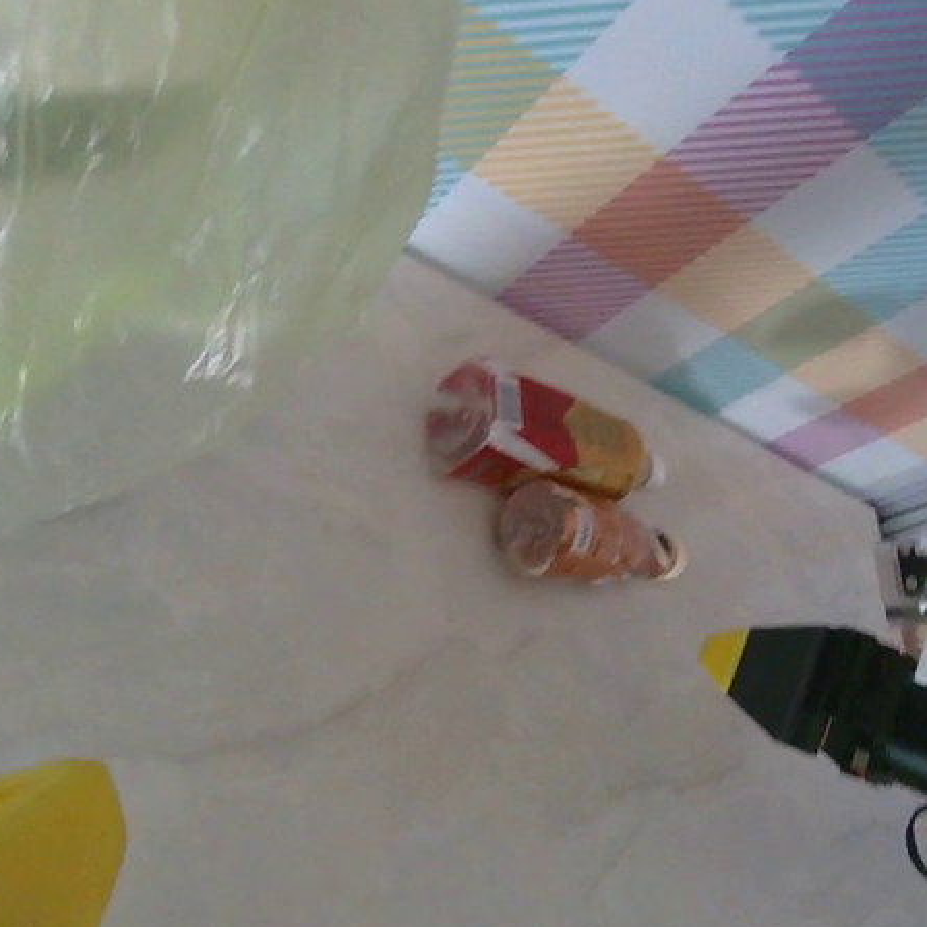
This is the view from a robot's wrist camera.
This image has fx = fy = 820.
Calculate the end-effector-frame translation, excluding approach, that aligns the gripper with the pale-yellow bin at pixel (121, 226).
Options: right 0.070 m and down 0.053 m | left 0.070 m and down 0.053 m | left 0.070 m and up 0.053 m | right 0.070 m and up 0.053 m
left 0.070 m and up 0.053 m
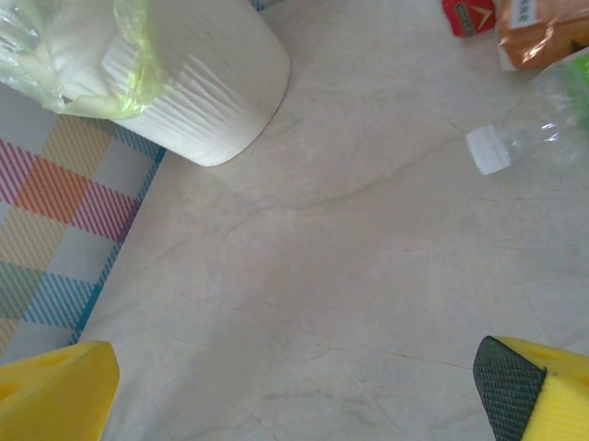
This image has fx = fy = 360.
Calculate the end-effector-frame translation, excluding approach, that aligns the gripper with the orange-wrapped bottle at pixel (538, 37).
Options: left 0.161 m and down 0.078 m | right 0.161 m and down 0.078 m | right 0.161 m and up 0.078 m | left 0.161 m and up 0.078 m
right 0.161 m and up 0.078 m
